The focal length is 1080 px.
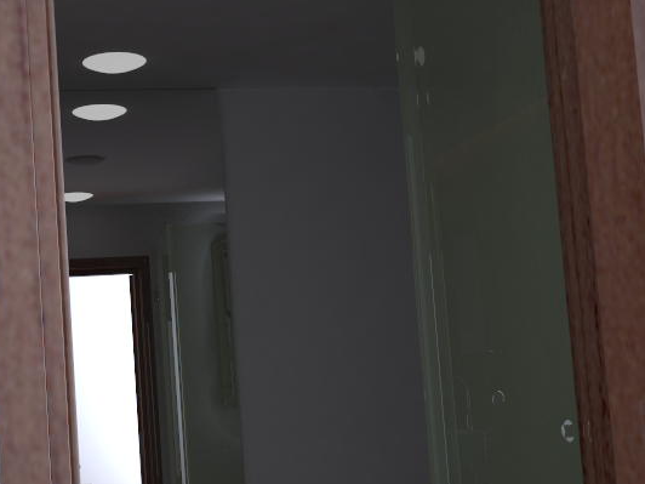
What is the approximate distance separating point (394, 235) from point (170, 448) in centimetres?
120

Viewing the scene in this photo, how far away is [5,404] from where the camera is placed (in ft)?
3.89

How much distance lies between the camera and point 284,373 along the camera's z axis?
4.05 meters

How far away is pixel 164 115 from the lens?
403 cm

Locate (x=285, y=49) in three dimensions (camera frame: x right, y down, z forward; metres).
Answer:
(-0.13, -0.66, 3.71)

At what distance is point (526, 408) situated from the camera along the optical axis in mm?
1928

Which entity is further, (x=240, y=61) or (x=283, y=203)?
(x=283, y=203)

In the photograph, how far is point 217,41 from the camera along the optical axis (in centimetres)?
357

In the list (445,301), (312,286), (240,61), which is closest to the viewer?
(445,301)

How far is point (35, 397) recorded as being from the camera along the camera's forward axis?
120 centimetres

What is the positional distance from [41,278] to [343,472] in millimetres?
2984

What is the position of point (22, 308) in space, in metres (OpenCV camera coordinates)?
(-0.34, 0.08, 1.21)

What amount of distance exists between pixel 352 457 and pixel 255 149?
4.04 feet

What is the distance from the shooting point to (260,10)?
331 cm

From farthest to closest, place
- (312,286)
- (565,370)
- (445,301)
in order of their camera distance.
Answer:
(312,286)
(445,301)
(565,370)

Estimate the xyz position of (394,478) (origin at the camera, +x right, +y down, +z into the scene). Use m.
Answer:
(0.27, 0.90, 4.11)

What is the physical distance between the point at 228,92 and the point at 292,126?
281mm

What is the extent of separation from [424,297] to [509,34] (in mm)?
617

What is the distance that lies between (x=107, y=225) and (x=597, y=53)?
2.74 metres

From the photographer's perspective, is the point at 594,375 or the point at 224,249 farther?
the point at 224,249

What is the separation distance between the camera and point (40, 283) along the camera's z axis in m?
1.22

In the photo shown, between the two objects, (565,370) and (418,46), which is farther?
(418,46)

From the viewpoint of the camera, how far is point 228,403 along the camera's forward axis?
155 inches
